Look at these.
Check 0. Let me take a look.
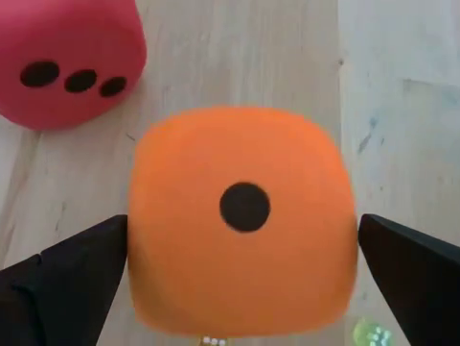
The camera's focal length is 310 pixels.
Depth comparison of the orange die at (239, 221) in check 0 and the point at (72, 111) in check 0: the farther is the point at (72, 111) in check 0.
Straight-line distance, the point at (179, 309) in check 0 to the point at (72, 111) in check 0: 12.8 cm.
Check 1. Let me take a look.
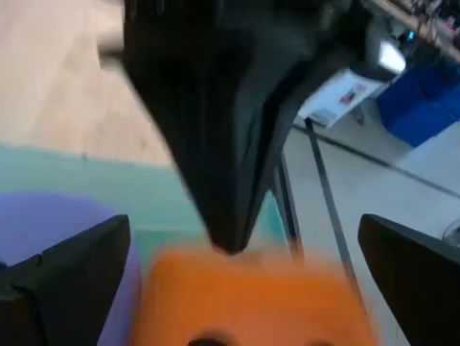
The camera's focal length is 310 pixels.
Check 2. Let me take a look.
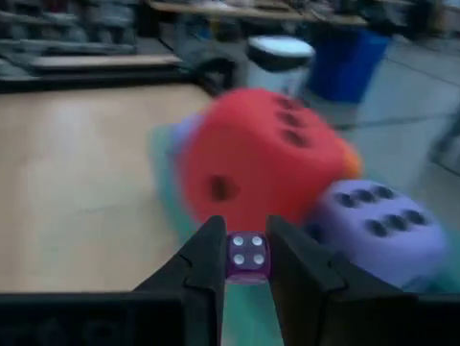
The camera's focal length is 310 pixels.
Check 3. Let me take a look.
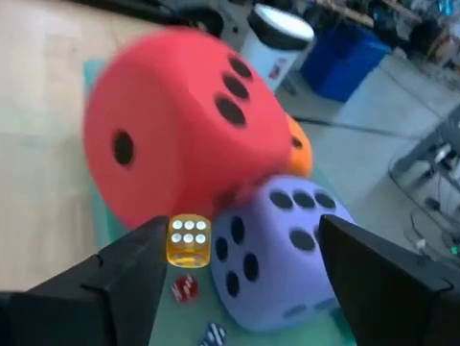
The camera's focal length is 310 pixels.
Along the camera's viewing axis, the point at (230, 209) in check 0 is 10.0 cm out.
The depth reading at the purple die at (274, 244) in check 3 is 17.7 cm.
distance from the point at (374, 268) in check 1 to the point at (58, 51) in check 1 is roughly 30.8 cm
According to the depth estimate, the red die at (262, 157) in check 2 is 16.4 cm from the camera.
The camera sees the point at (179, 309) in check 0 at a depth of 9.3 cm.
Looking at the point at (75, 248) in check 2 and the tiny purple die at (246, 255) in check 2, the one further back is the point at (75, 248) in check 2.
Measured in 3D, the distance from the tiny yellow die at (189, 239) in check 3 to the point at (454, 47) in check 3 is 629.9 cm.
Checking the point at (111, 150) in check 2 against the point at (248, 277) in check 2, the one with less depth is the point at (248, 277) in check 2.
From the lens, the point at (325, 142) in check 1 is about 230.2 cm away.
